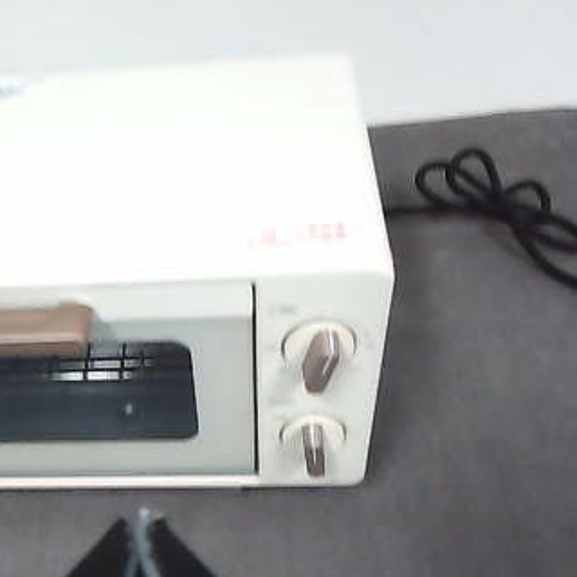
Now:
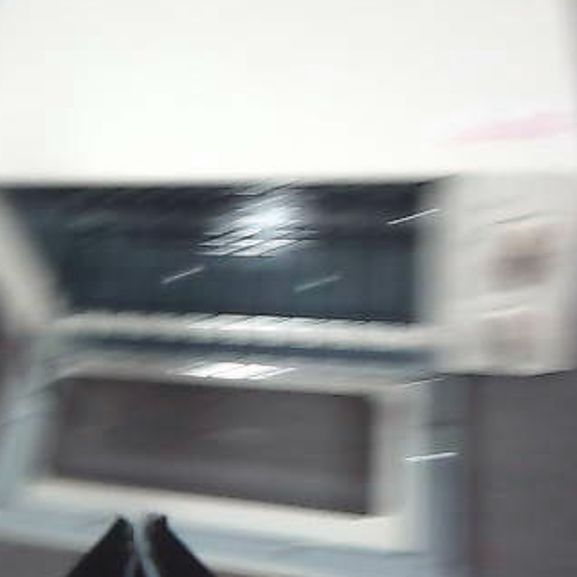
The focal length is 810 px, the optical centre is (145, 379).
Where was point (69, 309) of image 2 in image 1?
out of view
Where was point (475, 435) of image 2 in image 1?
[291, 549]
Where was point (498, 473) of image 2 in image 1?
out of view
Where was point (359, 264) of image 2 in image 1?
[156, 375]
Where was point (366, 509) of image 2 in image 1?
out of view
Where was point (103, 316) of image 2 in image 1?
out of view
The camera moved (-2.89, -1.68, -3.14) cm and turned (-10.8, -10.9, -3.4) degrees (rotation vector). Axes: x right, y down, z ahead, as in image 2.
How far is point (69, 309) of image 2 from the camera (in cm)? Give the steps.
Same point in image 1: out of view, so can't triangulate
Depth by eye ~ 56.0 cm
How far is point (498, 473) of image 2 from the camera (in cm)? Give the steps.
Same point in image 1: out of view, so can't triangulate
Depth by eye ~ 50.9 cm
